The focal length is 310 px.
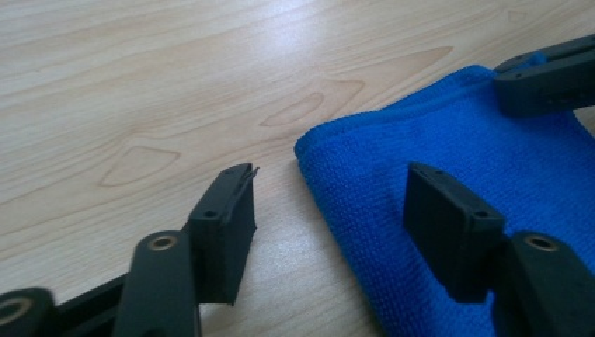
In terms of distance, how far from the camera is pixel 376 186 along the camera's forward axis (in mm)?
102

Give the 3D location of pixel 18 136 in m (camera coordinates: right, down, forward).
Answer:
(-0.112, -0.013, 0.121)

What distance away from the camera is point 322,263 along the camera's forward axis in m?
0.114

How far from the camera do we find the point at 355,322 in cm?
10.6

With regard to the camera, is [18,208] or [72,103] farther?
[72,103]

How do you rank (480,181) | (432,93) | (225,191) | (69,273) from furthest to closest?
(432,93), (480,181), (69,273), (225,191)

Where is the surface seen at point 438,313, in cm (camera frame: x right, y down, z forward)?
(4.1, 4.2, 8.8)

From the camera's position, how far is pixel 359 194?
9.9 cm

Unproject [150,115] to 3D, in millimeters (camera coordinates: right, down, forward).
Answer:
(-65, -23, 134)

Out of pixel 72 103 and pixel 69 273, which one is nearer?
pixel 69 273

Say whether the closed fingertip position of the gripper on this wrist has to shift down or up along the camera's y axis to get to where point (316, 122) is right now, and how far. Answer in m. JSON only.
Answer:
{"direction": "up", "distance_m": 0.029}

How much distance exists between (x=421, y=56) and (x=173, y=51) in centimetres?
13.9

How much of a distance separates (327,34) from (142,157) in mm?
122

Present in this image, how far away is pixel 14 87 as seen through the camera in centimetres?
13.2

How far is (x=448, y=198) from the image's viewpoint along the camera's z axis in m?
0.074

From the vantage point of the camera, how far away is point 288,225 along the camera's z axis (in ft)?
0.391

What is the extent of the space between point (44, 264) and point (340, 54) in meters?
0.161

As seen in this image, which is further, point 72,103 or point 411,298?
point 72,103

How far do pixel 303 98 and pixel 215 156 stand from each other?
0.053 m

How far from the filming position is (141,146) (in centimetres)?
12.7

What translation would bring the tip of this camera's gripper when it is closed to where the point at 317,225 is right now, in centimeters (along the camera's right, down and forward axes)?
(-0.2, 1.5, 0.7)

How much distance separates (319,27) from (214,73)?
71 mm

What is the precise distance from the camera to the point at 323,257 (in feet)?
0.377

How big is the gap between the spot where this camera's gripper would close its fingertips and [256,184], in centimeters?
2.9

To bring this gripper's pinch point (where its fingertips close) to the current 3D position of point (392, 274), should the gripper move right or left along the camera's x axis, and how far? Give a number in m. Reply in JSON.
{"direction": "right", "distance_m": 0.018}

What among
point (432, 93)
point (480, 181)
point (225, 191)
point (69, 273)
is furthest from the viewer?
point (432, 93)
